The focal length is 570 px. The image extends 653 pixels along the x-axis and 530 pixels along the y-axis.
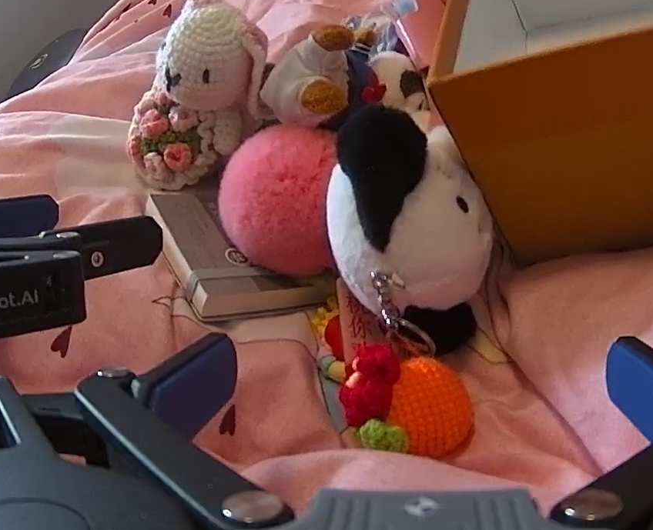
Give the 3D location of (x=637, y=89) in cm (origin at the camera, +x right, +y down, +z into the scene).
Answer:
(11.3, -6.3, 18.2)

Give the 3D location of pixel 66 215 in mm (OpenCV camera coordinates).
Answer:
(-145, -23, 297)

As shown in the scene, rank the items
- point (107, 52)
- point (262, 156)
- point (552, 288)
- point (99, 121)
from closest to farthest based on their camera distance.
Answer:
point (552, 288) → point (262, 156) → point (99, 121) → point (107, 52)

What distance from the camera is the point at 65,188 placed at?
12.44 inches

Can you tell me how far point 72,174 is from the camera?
1.067 ft

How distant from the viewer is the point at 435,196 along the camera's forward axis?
223mm

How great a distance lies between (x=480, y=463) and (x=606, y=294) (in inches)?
3.43

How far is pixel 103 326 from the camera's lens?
0.835 feet

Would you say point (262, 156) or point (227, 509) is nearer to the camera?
point (227, 509)

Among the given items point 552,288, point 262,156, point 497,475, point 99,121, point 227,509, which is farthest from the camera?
point 99,121

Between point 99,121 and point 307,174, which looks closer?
point 307,174

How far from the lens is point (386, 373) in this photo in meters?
0.223

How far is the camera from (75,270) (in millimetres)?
153

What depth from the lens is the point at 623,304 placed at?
20.9 cm

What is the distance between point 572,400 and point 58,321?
18.1 cm

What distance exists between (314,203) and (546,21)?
249 mm

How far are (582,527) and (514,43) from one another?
1.147 feet

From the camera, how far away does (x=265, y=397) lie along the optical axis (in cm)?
25.3

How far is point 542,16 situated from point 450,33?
19.1 centimetres

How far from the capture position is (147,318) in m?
0.259

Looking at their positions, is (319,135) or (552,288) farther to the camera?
(319,135)

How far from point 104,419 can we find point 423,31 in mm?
304

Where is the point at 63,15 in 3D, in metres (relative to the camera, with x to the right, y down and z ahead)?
(-0.710, -0.615, 1.292)
